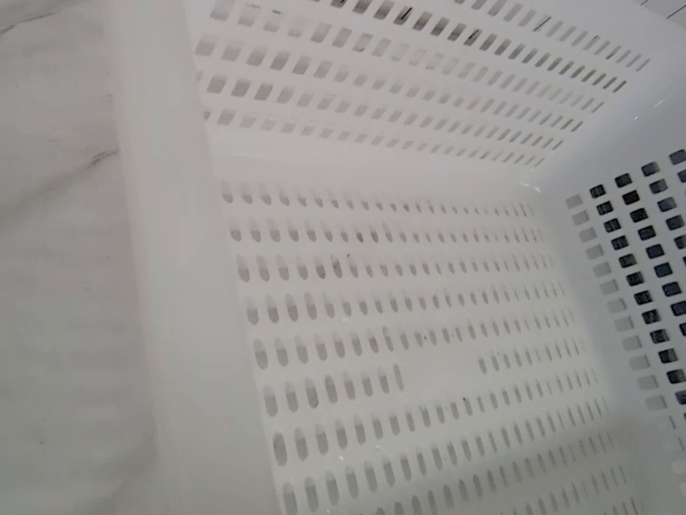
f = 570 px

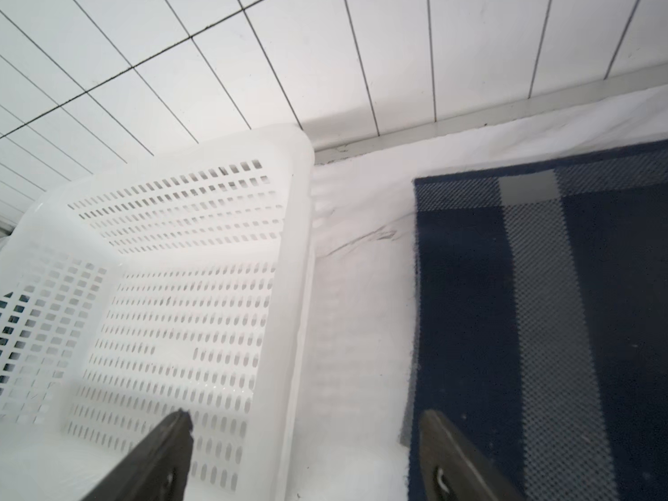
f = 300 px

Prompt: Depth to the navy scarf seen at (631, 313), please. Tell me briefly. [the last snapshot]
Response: About 0.168 metres.

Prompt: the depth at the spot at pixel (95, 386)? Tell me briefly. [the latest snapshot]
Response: Depth: 0.294 metres.

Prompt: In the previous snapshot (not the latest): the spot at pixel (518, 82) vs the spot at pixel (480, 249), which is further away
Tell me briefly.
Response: It's the spot at pixel (480, 249).

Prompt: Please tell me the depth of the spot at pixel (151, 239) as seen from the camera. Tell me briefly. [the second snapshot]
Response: Looks like 0.309 metres.

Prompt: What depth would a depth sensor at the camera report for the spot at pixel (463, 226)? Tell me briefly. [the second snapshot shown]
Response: That's 0.218 metres.

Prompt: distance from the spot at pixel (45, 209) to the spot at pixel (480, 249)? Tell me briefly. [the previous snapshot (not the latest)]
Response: They're about 0.206 metres apart.

